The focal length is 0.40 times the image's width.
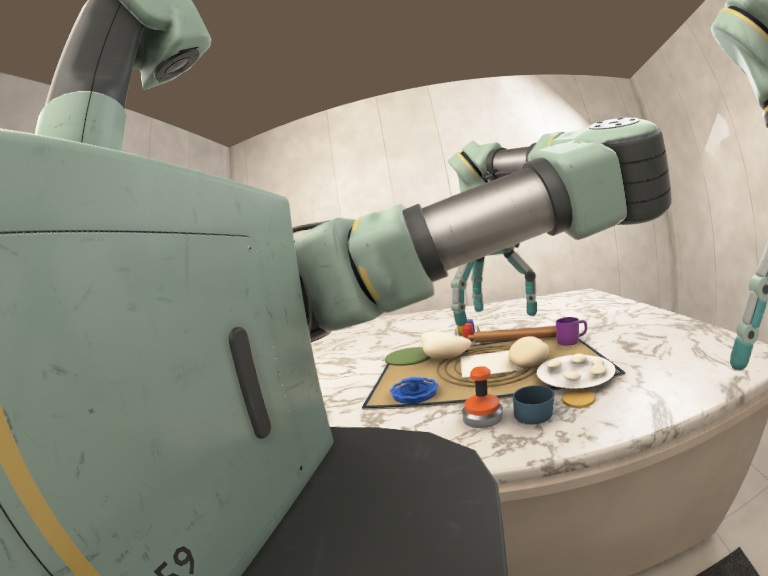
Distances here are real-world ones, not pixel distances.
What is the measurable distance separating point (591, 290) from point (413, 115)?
1.795 metres

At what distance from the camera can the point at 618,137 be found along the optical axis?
171mm

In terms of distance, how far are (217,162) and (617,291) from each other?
11.489ft

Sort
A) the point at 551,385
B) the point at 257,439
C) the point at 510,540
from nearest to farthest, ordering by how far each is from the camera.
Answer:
the point at 257,439
the point at 510,540
the point at 551,385

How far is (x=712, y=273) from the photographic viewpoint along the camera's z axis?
1.227 m

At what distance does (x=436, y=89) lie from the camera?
1987 millimetres

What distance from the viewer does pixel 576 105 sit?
1.756 m

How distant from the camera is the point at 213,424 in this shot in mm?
112

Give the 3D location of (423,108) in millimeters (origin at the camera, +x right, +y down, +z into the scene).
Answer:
(302, -1371, 2029)

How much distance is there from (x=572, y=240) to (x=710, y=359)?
64.25 inches

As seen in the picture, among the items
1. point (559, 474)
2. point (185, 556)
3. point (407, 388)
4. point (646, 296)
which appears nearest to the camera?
point (185, 556)

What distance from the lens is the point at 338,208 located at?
7.407 feet

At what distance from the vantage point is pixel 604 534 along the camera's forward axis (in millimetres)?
431

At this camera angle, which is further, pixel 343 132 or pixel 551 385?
pixel 343 132

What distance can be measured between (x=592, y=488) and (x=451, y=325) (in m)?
1.104

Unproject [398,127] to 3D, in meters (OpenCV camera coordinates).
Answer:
(0.110, -1.221, 2.088)

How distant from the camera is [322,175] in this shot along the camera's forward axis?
2.256 m

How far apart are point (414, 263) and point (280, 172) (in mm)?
2470

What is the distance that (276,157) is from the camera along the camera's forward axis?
2324mm

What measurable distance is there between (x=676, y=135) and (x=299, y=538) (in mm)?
2825

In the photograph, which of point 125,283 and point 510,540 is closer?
point 125,283

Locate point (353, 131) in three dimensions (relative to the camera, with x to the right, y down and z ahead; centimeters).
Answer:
(-24.0, -123.0, 216.3)

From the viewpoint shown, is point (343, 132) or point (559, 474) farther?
point (343, 132)
